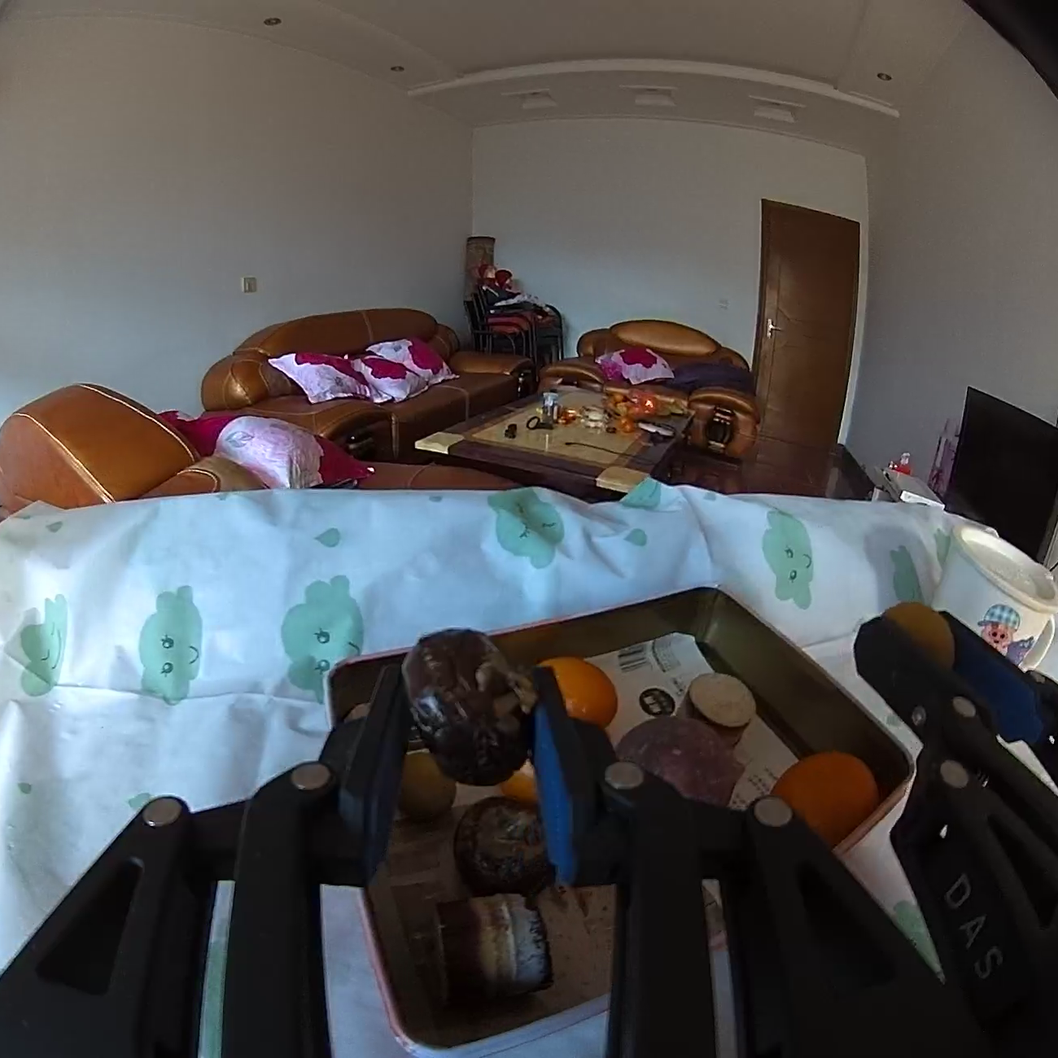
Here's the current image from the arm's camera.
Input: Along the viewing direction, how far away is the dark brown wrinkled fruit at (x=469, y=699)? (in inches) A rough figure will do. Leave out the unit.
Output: 4
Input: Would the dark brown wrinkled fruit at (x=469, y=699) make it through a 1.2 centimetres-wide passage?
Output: no
